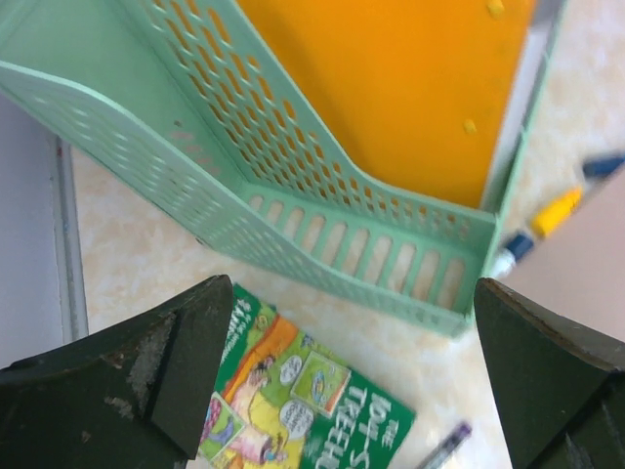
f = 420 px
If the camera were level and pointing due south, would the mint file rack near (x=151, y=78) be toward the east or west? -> east
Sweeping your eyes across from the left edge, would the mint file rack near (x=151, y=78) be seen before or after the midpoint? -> before
